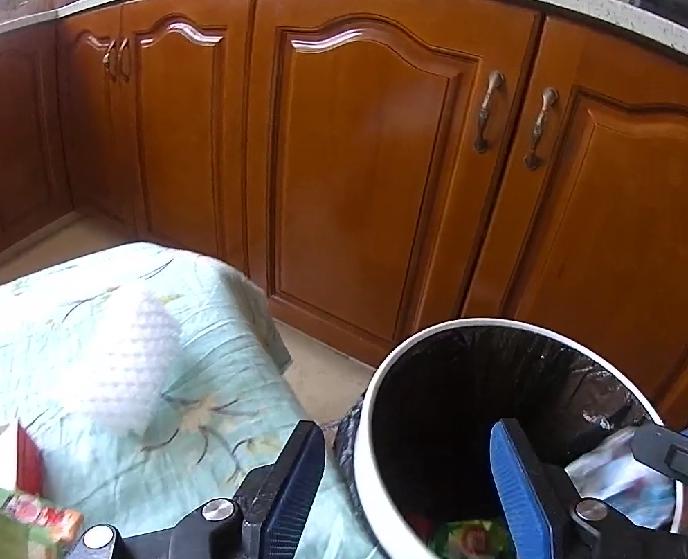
Input: At what distance from the camera does the spot at pixel (120,271) appear? Use a full sentence.
Output: The spot at pixel (120,271) sits 34.8 cm from the camera.
Input: Depth check: which is nearer the camera, the spot at pixel (286,132) or the spot at pixel (304,358)? Use a full sentence.
Output: Of the spot at pixel (286,132) and the spot at pixel (304,358), nearest the camera position is the spot at pixel (286,132).
Input: Estimate how far the spot at pixel (290,206) lies from the spot at pixel (286,132) in the physical scene. Use a full sentence.
Output: As the crow flies, the spot at pixel (286,132) to the spot at pixel (290,206) is 13.8 cm.
Input: Estimate the distance that separates the spot at pixel (294,226) and the spot at pixel (221,165). Use a full sentence.
Output: The straight-line distance between the spot at pixel (294,226) and the spot at pixel (221,165) is 20.9 cm.
Input: I want to know how far the spot at pixel (290,206) is from the camera. Use a full sentence.
Output: The spot at pixel (290,206) appears at a camera distance of 77.3 cm.
Input: I'd like to know the distance between the spot at pixel (304,358) and the spot at pixel (337,255). Use a full sentence.
Output: distance from the spot at pixel (304,358) to the spot at pixel (337,255) is roughly 26.8 cm
Input: From the camera, how far is the spot at pixel (221,165)? Use a full sentence.
Output: Relative to the camera, the spot at pixel (221,165) sits at a depth of 81.9 cm.
Input: how far away is the spot at pixel (337,255) from the camera in this shot
Use a full sentence.
Output: The distance from the camera to the spot at pixel (337,255) is 76.6 cm.
